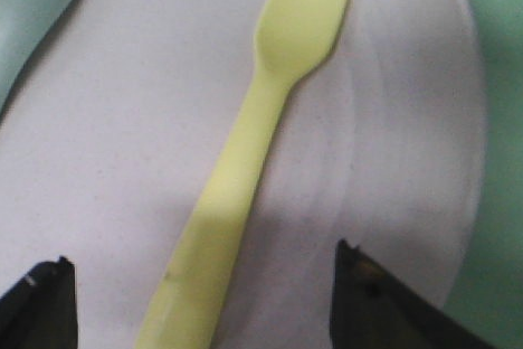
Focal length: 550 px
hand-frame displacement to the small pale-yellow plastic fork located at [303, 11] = right by 3.4 centimeters / up by 4.9 centimeters / forward by 8.7 centimeters
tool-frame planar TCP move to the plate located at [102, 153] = left by 3.4 centimeters / up by 0.2 centimeters
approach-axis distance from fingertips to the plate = 7.9 centimeters
